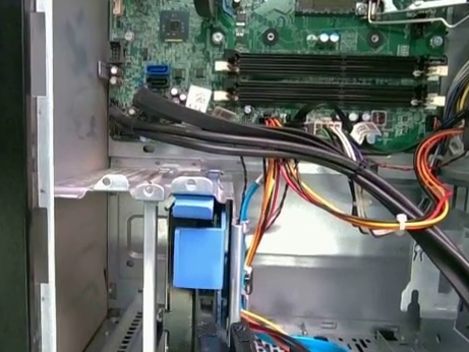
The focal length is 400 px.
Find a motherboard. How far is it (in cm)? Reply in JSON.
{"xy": [246, 25], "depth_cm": 29.8}
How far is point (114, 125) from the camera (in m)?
0.30
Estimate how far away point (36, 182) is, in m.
0.16
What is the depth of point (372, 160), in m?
0.30
